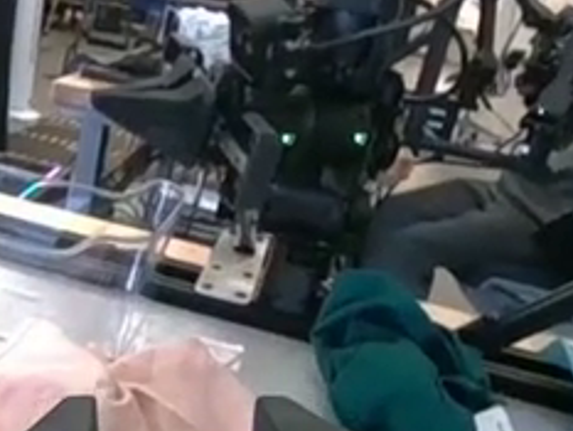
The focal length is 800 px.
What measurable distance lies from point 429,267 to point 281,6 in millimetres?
1809

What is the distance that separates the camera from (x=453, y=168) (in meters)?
2.49

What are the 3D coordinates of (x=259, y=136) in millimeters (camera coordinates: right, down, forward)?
(-20, -51, 543)

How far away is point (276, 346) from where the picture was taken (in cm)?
68.7

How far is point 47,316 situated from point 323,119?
26.4 cm

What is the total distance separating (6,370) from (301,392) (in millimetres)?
249

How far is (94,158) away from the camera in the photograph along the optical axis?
1.81 meters

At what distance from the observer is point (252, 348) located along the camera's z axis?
0.67 m

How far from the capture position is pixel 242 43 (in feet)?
1.81

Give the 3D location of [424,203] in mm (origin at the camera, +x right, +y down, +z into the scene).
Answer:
(373, -28, 2401)

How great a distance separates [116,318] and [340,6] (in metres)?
0.29

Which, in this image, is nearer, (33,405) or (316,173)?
(33,405)

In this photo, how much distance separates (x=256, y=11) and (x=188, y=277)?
290mm

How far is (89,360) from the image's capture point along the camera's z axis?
46.0 centimetres

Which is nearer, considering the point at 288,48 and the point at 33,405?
the point at 33,405

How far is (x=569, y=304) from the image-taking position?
2.259 ft

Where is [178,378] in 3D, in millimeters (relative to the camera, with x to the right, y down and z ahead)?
(-66, 99, 479)

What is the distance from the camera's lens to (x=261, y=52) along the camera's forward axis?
21.72 inches

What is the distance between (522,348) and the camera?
75.3cm

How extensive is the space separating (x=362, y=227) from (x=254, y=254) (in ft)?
0.53
